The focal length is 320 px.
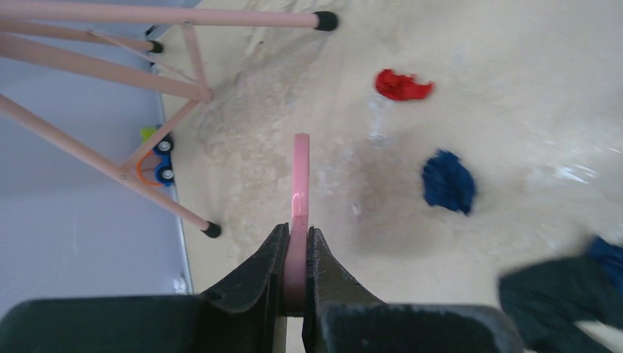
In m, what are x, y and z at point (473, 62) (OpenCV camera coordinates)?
(0.138, -0.103, 0.275)

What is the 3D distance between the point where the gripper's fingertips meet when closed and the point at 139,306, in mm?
116

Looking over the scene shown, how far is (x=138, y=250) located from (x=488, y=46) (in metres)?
0.536

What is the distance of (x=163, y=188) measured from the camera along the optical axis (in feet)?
1.766

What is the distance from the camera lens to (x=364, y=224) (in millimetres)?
333

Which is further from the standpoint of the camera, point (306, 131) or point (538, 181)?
point (306, 131)

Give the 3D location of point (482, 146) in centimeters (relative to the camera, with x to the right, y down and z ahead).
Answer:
(14.4, -2.8, 27.3)

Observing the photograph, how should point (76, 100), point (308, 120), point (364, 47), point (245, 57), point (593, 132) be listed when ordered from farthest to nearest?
point (76, 100), point (245, 57), point (308, 120), point (364, 47), point (593, 132)

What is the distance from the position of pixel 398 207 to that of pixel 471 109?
0.112m

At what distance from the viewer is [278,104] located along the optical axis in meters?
0.391

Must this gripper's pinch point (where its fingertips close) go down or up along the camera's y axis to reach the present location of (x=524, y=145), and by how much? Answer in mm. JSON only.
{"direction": "up", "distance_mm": 51}

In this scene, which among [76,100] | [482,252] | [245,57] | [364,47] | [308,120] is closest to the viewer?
[482,252]

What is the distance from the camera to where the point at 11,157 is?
15.60 inches

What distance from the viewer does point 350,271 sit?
1.123 feet

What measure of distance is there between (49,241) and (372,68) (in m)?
0.465

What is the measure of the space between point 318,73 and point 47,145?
38.7 centimetres

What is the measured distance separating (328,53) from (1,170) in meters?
0.425

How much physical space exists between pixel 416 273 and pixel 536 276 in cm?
9.8

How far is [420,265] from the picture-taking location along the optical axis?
0.303m

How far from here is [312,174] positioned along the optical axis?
0.366 metres

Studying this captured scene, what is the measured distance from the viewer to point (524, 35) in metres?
0.255

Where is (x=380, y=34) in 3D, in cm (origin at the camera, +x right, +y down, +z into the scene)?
(6.5, -14.7, 32.0)

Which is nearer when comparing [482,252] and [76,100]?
[482,252]

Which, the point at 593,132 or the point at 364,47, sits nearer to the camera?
the point at 593,132

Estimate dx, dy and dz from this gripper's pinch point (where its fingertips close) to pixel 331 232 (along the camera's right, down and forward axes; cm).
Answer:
(2.5, 3.5, 20.5)

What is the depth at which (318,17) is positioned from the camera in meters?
0.328

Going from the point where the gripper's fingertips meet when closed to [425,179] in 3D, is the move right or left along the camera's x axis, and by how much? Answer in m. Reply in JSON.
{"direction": "right", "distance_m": 0.105}
